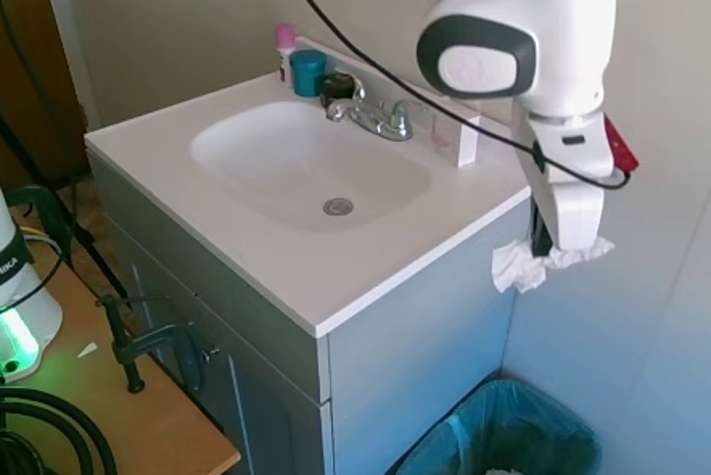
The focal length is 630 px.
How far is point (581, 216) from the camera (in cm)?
60.3
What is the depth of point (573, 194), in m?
0.593
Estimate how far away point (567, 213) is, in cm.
60.0
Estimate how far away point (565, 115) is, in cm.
59.6
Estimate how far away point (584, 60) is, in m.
0.562
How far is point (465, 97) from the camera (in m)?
0.593
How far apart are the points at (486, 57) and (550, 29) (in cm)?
6.0
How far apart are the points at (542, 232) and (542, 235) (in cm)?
0.6
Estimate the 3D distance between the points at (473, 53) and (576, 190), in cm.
16.0
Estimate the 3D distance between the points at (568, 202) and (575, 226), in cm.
2.8
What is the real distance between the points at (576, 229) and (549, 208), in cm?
4.1
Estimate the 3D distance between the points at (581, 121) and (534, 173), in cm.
9.7
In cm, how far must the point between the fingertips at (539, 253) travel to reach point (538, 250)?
1.9
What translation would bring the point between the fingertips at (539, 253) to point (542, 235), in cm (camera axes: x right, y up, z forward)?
-0.4, 2.3, -3.8
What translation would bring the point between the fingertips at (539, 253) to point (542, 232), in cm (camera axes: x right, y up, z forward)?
-0.5, 2.7, -4.2
